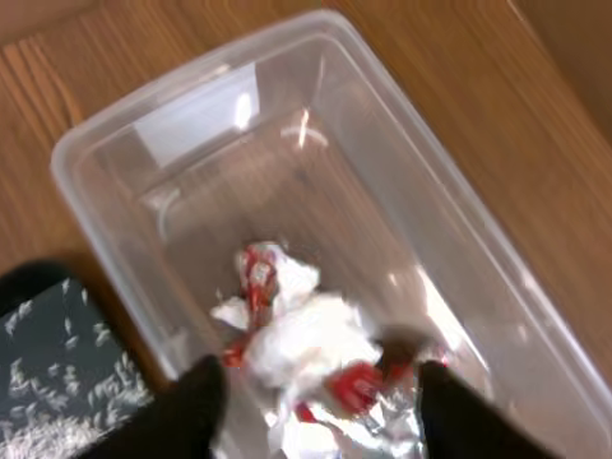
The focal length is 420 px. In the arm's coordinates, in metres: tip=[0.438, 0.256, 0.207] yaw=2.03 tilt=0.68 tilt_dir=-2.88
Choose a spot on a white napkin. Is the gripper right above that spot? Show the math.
White napkin: at (309, 338)
Where the gripper would land: (279, 340)
Error right in the picture ~ 0.019 m
Error up in the picture ~ 0.002 m
Picture right, in the arm's axes = (cos(yaw), sin(yaw)) = (cos(2.03), sin(2.03)) = (-0.443, 0.896)
Picture up, in the arm's axes = (-sin(yaw), cos(yaw)) = (-0.896, -0.443)
Move = error right * picture right + error up * picture up = 0.019 * (-0.443, 0.896) + 0.002 * (-0.896, -0.443) = (-0.010, 0.016) m
New position = tip + move = (0.438, 0.256) + (-0.010, 0.016) = (0.428, 0.272) m
Distance to move = sqrt((-0.010)**2 + 0.016**2) = 0.019 m
Lined up (within 0.02 m)? 0.019 < 0.02, so yes
